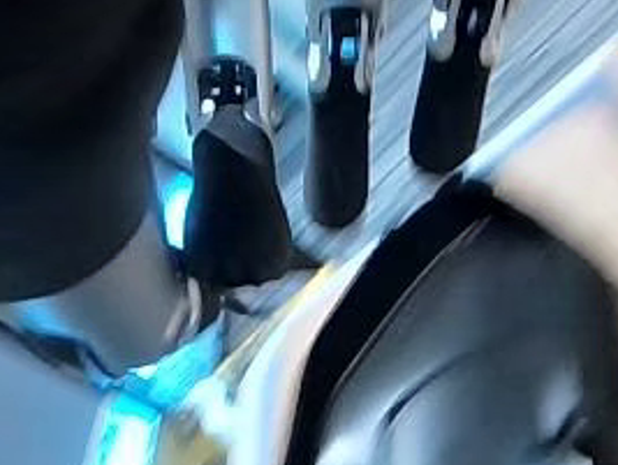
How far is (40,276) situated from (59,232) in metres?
0.010

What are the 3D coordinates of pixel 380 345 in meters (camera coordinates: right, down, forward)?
(0.030, 0.047, 0.298)

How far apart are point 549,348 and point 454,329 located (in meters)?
0.041

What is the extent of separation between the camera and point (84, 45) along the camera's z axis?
0.200 ft

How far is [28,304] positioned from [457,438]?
180 millimetres

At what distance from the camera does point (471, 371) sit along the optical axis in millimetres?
259

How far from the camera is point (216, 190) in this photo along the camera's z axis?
0.120 metres

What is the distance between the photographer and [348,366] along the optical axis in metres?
0.299

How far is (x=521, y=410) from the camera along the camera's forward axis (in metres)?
0.236

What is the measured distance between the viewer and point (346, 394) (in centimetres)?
28.9

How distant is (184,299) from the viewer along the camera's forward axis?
11.8cm

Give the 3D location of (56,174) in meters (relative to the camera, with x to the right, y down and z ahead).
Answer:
(-0.028, -0.006, 0.076)

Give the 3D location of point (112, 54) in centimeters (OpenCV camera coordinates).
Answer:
(-1.9, -1.7, 6.6)

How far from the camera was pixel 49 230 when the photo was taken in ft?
0.276

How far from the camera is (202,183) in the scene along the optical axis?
0.121 m
